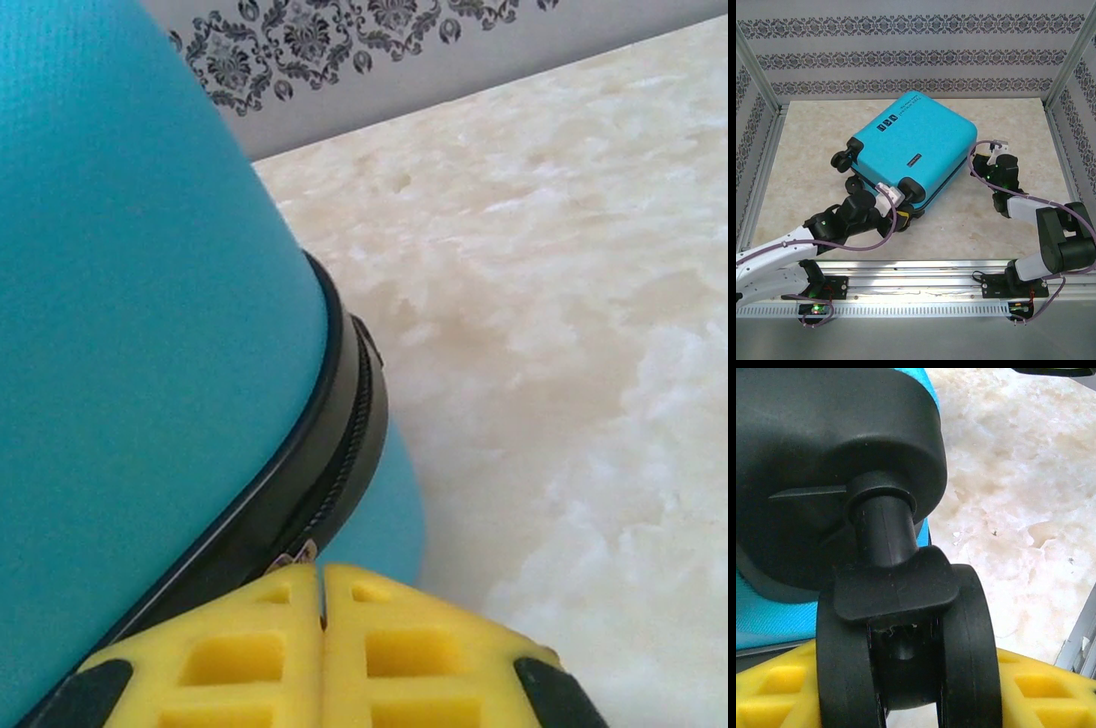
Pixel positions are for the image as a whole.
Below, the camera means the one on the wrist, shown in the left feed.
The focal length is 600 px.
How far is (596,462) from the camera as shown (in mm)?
217

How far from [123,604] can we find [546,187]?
0.297 metres

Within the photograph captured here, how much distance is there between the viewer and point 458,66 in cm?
40.3

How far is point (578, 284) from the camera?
27.3cm

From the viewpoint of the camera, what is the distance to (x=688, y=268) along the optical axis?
25.9 centimetres

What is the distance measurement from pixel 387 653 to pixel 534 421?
0.176 m

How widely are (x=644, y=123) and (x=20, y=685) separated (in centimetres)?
36.1

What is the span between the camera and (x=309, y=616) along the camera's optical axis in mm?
72

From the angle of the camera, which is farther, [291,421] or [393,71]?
[393,71]

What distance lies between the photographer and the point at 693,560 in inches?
7.37

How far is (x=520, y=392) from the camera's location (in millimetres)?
246

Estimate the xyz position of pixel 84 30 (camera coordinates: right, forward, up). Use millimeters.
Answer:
(-37, 76, 44)

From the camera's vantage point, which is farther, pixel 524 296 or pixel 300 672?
pixel 524 296

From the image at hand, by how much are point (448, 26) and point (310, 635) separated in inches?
15.96

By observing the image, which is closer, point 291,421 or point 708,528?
point 291,421

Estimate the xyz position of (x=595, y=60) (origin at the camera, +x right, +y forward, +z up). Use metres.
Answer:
(0.144, 0.385, 0.190)

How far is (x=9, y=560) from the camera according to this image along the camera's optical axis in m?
0.080

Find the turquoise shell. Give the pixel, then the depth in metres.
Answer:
(26, 303), 0.074 metres
